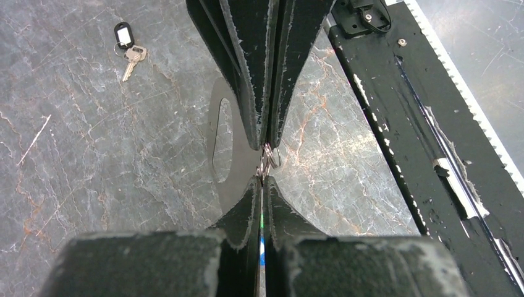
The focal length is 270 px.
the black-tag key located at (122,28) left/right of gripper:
Left
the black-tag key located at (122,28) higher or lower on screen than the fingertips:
Higher
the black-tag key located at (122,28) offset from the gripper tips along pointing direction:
10.9 in
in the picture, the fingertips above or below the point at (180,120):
Below
